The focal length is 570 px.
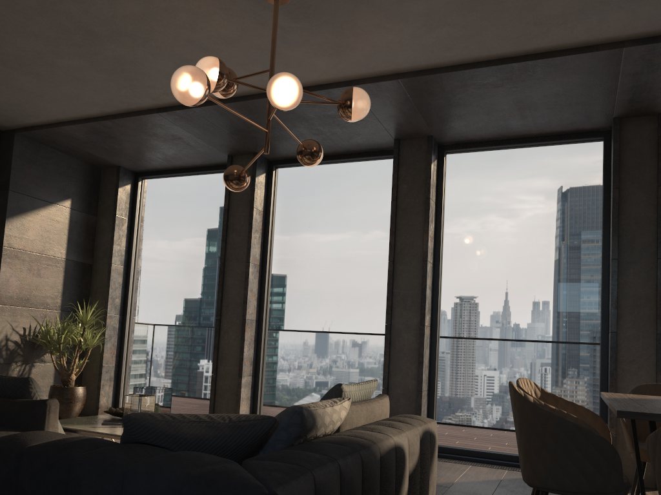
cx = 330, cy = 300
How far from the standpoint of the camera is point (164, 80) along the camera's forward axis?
4.68 meters

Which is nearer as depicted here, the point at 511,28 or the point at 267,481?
the point at 267,481

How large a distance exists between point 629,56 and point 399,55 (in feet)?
5.05

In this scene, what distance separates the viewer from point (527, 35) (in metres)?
3.73

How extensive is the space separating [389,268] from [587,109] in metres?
2.13

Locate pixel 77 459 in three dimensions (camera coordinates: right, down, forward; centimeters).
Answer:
(-76, 48, 172)

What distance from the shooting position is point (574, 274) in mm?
5058

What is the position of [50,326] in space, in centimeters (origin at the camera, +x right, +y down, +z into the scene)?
(-305, 29, 620)

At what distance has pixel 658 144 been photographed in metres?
4.63

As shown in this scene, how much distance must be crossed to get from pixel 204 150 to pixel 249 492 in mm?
5288

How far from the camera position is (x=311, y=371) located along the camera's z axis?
5.96 m

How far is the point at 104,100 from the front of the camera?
5127 mm

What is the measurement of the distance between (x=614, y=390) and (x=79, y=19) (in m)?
4.81

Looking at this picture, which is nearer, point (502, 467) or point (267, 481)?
point (267, 481)

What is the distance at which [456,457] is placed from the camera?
5185mm

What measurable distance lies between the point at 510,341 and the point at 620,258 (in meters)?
1.15

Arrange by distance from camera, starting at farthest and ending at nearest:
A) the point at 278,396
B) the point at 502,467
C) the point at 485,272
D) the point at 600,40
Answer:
the point at 278,396 → the point at 485,272 → the point at 502,467 → the point at 600,40

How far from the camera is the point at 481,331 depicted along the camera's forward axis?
17.5 feet

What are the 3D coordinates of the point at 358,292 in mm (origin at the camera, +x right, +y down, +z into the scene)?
(288, -69, 5845)

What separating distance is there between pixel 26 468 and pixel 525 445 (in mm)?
1941

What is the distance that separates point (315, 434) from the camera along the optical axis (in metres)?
2.16

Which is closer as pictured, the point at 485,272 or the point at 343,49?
the point at 343,49

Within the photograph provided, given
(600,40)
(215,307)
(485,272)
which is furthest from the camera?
(215,307)
